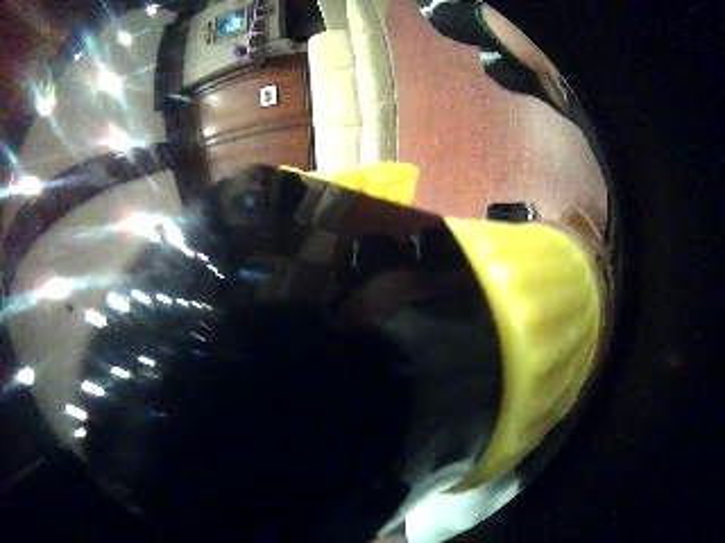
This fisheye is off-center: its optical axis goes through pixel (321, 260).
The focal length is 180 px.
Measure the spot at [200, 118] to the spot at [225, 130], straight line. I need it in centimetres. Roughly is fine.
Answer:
63
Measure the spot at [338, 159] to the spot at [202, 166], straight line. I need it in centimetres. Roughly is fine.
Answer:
290
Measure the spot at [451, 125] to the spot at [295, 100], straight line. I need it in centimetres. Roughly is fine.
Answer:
290
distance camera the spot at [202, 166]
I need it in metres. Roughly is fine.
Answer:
2.66
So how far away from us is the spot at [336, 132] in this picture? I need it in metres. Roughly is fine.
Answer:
1.21
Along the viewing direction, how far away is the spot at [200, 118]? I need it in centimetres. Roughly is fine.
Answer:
214
